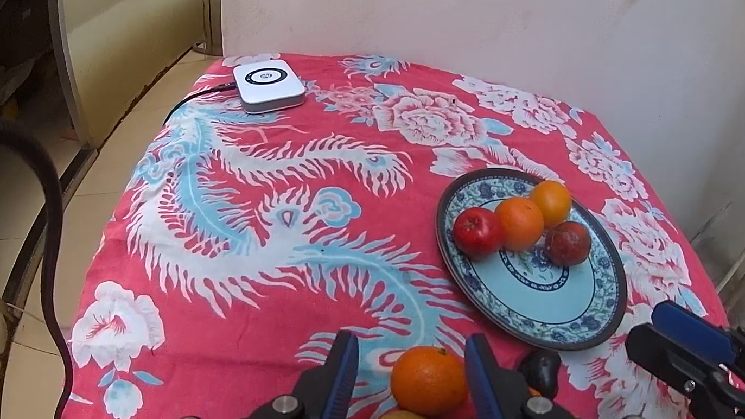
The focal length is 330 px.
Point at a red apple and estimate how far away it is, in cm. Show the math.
Location: (478, 234)
Edges: (466, 209), (488, 254)
Span in the image = sqrt((488 - 466)**2 + (254 - 209)**2) = 50 px
Physical span ~ 2.9 cm
Distance = focal length * physical span / span in the image = 330 * 2.9 / 50 = 19.1 cm
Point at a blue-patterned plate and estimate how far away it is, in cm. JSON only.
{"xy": [547, 305], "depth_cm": 19.3}
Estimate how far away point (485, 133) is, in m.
0.310
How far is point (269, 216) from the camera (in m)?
0.187
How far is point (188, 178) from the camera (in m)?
0.194
